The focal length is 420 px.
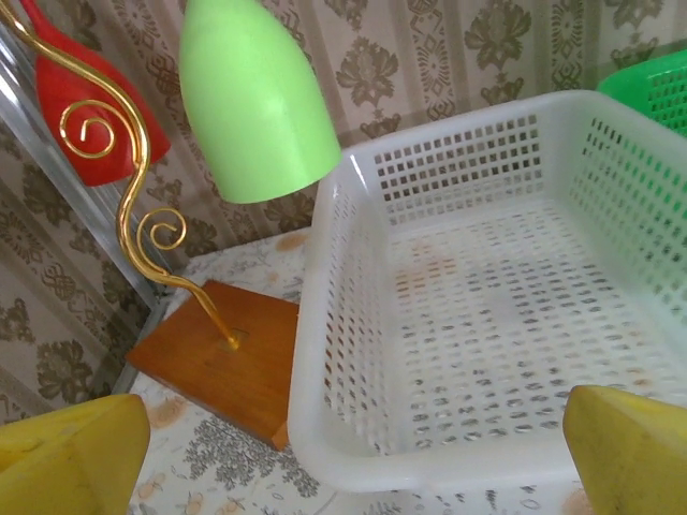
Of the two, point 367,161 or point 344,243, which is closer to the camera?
point 344,243

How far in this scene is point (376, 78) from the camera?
1.511ft

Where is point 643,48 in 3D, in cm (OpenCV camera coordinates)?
(32.0, -22.6, 44.7)

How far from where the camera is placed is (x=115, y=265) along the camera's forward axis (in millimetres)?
540

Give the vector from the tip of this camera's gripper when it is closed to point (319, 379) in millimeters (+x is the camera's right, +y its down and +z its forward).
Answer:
(-16, 28, 123)

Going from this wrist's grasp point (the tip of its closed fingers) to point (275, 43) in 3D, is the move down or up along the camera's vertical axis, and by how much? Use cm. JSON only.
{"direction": "up", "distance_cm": 14.5}

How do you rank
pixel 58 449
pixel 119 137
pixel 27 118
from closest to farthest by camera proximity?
1. pixel 58 449
2. pixel 119 137
3. pixel 27 118

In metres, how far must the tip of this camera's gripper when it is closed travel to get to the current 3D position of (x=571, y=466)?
0.10

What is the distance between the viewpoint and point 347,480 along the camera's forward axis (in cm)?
16.9

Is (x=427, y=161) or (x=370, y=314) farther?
(x=427, y=161)

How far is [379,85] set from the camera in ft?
1.52

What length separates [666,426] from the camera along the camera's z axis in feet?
0.23

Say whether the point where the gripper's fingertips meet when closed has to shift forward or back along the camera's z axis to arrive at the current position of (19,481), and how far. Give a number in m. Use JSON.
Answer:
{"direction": "back", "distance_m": 0.032}

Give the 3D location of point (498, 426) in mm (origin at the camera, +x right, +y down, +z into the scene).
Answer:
(98, 108, 268)

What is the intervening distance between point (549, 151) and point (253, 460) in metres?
0.39

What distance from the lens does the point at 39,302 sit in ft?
1.38

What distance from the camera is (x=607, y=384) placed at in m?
0.27

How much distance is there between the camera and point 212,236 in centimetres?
57.3

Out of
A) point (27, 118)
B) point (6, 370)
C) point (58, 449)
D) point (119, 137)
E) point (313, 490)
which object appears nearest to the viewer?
point (58, 449)

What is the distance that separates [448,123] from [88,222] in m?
0.44

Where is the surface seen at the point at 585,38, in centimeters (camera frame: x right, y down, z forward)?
(25.4, -23.4, 44.0)

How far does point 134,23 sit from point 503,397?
19.13 inches

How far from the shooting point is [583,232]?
1.256 ft

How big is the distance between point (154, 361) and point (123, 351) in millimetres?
153

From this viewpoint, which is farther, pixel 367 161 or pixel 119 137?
pixel 367 161

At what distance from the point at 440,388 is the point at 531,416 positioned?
6.3 centimetres

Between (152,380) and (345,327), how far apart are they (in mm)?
235
